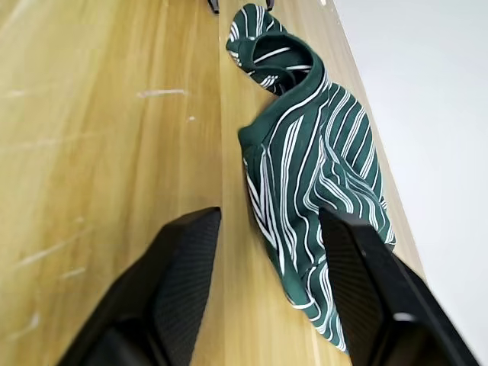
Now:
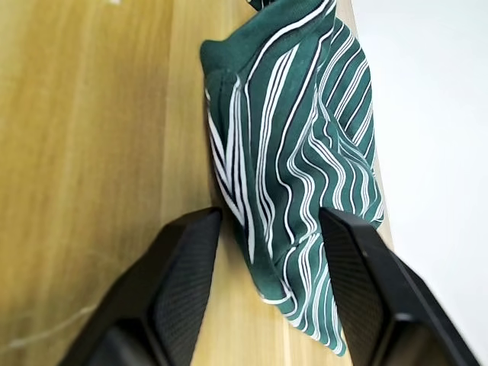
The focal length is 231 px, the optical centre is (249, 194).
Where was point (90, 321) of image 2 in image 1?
on the gripper
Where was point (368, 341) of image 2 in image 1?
on the gripper
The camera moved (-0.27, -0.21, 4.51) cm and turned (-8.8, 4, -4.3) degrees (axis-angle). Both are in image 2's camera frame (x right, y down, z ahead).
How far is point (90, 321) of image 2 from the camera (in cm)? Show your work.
Match in image 1: it moves with the camera, so can't triangulate
Estimated depth: about 5.0 cm
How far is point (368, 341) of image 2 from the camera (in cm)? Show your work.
Match in image 1: it moves with the camera, so can't triangulate
Estimated depth: about 6.3 cm
